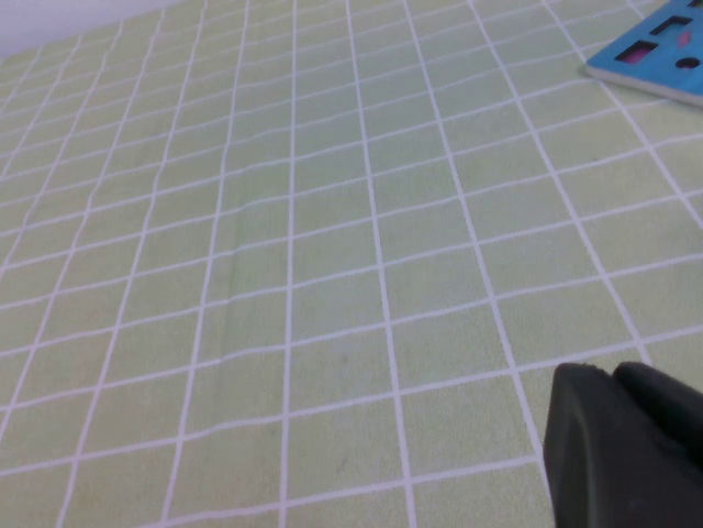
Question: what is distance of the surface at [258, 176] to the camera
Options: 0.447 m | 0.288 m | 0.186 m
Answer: 0.447 m

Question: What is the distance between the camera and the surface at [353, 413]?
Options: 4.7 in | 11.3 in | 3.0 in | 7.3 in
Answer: 11.3 in

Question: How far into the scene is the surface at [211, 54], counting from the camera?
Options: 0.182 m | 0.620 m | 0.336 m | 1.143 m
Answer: 0.620 m

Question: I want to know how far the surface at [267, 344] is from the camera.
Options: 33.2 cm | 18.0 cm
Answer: 33.2 cm

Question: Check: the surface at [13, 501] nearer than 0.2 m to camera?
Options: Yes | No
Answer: No

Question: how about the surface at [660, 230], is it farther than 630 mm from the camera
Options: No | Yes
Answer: No

